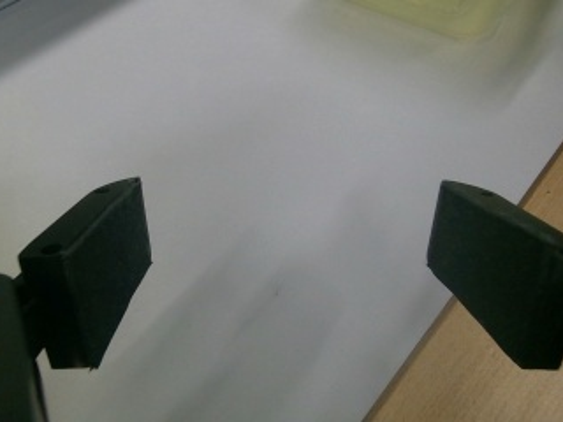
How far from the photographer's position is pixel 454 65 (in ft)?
0.61

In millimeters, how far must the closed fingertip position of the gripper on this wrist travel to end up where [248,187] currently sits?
43

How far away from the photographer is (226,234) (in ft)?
0.46

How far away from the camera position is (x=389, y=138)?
164mm

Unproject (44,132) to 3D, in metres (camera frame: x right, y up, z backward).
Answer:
(-0.101, 0.033, -0.157)

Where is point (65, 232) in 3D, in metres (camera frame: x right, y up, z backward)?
(-0.042, -0.004, -0.073)

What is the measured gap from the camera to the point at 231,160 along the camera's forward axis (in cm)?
15.5

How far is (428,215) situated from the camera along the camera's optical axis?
14.8 cm

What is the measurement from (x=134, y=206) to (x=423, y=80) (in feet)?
0.48

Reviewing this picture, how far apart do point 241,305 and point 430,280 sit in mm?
66

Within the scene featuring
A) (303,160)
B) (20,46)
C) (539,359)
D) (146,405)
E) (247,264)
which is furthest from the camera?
(20,46)

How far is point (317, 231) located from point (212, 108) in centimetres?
7.3

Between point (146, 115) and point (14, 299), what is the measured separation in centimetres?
11.6

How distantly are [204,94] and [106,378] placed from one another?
0.393 feet

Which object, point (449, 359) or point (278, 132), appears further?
point (278, 132)

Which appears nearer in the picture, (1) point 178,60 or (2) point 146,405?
(2) point 146,405

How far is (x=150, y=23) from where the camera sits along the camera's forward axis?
0.19 meters

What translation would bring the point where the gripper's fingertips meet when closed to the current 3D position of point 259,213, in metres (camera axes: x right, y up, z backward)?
(-0.013, 0.001, -0.033)

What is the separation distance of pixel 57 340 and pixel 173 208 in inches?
3.03

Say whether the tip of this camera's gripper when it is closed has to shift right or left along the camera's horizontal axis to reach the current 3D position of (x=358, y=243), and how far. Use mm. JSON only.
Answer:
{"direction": "right", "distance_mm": 23}

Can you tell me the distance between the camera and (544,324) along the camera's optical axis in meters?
0.07

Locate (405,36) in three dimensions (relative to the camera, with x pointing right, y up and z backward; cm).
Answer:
(6.2, 8.7, -19.3)

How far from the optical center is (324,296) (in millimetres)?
131

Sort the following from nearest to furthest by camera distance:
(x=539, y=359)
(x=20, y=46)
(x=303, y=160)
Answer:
(x=539, y=359), (x=303, y=160), (x=20, y=46)

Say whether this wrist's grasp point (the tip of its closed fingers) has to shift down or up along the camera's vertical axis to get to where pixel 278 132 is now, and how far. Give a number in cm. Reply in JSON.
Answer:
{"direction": "up", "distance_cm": 3.5}

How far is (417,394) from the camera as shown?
13.3 cm

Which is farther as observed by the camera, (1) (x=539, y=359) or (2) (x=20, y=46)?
(2) (x=20, y=46)
